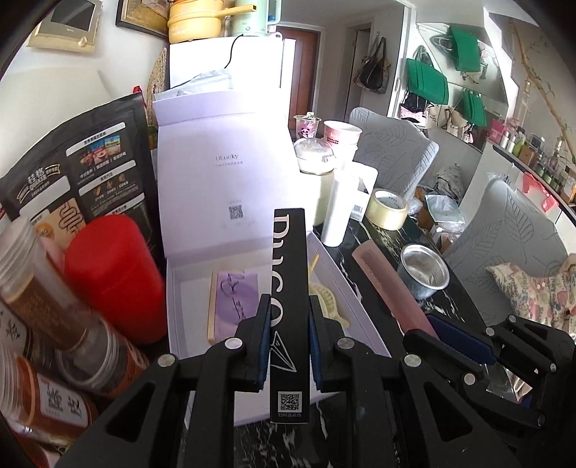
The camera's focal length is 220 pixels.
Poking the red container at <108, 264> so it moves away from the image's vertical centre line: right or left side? right
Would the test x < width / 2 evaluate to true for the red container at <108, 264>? yes
